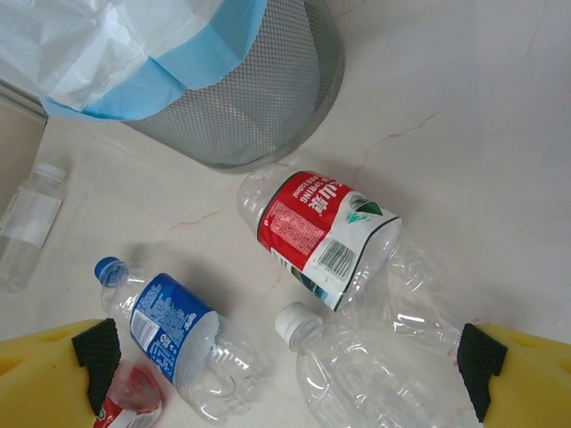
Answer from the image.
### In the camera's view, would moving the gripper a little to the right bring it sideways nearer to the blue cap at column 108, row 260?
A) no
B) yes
A

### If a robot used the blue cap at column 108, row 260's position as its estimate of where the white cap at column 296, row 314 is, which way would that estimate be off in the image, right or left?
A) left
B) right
A

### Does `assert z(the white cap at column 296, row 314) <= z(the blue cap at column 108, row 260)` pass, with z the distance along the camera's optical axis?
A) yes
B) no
A

